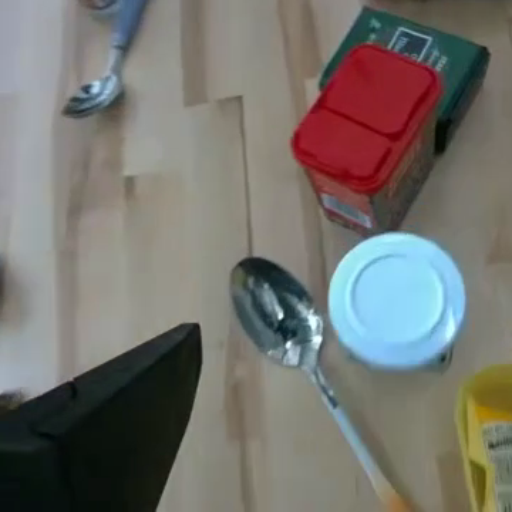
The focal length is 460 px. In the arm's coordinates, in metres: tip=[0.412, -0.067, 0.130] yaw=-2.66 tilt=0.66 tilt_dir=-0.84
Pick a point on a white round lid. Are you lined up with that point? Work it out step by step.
White round lid: at (396, 289)
Spot straight below the gripper: (375, 354)
Error right in the image ≈ 0.008 m
Error up in the image ≈ 0.021 m
Image right, in the arm's axes = (cos(yaw), sin(yaw)) = (cos(-2.66), sin(-2.66)) = (-0.886, -0.463)
Image up, in the arm's axes = (-sin(yaw), cos(yaw)) = (0.463, -0.886)
Move = error right × image right + error up × image up = 0.008 × (-0.886, -0.463) + 0.021 × (0.463, -0.886) = (0.003, -0.022) m
Goal = tip + move = (0.412, -0.067) + (0.003, -0.022) = (0.415, -0.089) m
Length of the move = √(0.003² + (-0.022)²) = 0.022 m
Lined up (within 0.02 m)? 0.022 ≥ 0.02, so no
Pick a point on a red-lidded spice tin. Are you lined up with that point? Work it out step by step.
Red-lidded spice tin: at (361, 144)
Spot straight below the gripper: (375, 354)
Error right in the image ≈ -0.005 m
Error up in the image ≈ 0.090 m
Image right, in the arm's axes = (cos(yaw), sin(yaw)) = (cos(-2.66), sin(-2.66)) = (-0.886, -0.463)
Image up, in the arm's axes = (-sin(yaw), cos(yaw)) = (0.463, -0.886)
Move = error right × image right + error up × image up = -0.005 × (-0.886, -0.463) + 0.090 × (0.463, -0.886) = (0.046, -0.077) m
Goal = tip + move = (0.412, -0.067) + (0.046, -0.077) = (0.458, -0.144) m
Length of the move = √(0.046² + (-0.077)²) = 0.090 m
Lined up (within 0.02 m)? 0.090 ≥ 0.02, so no
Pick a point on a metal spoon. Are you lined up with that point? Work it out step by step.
Metal spoon: at (273, 300)
Spot straight below the gripper: (375, 354)
Error right in the image ≈ -0.058 m
Error up in the image ≈ 0.036 m
Image right, in the arm's axes = (cos(yaw), sin(yaw)) = (cos(-2.66), sin(-2.66)) = (-0.886, -0.463)
Image up, in the arm's axes = (-sin(yaw), cos(yaw)) = (0.463, -0.886)
Move = error right × image right + error up × image up = -0.058 × (-0.886, -0.463) + 0.036 × (0.463, -0.886) = (0.068, -0.005) m
Goal = tip + move = (0.412, -0.067) + (0.068, -0.005) = (0.480, -0.072) m
Length of the move = √(0.068² + (-0.005)²) = 0.068 m
Lined up (within 0.02 m)? 0.068 ≥ 0.02, so no
